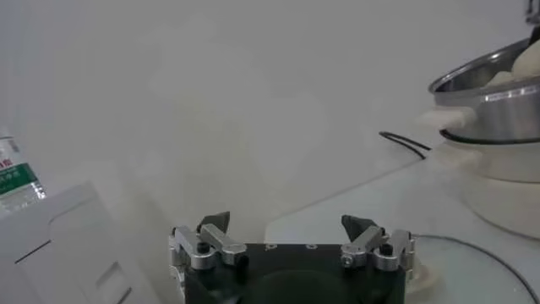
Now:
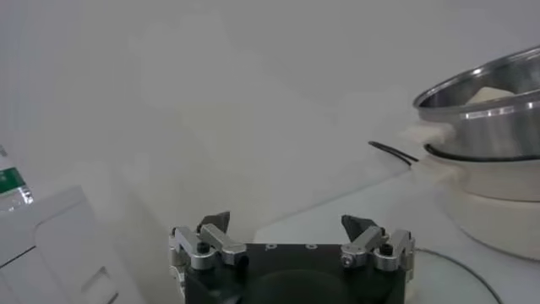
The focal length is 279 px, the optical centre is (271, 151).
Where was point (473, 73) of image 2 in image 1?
[491, 57]
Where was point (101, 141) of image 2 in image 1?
[110, 138]
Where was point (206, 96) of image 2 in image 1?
[214, 89]
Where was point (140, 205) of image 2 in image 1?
[150, 201]
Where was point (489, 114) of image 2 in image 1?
[510, 95]
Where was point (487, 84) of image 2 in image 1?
[504, 68]
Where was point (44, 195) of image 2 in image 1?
[58, 190]
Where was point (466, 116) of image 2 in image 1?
[486, 98]
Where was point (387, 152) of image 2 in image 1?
[397, 143]
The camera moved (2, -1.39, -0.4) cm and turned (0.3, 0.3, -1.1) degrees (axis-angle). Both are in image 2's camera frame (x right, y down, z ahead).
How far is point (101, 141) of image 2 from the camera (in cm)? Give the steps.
In image 1: (110, 138)
Lens distortion: small
Corrected for the turn = (110, 138) rotated by (-0.3, -0.3, 1.1) degrees = (108, 136)
Shift in x = 108 - 101 = 7 px, too small to triangulate
Estimated depth ~ 72.5 cm
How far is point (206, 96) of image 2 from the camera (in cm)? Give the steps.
In image 1: (214, 89)
Lens distortion: small
Corrected for the turn = (214, 89) rotated by (-0.3, -0.3, 1.1) degrees = (214, 89)
Shift in x = 214 - 206 = 8 px, too small to triangulate
Estimated depth ~ 69.3 cm
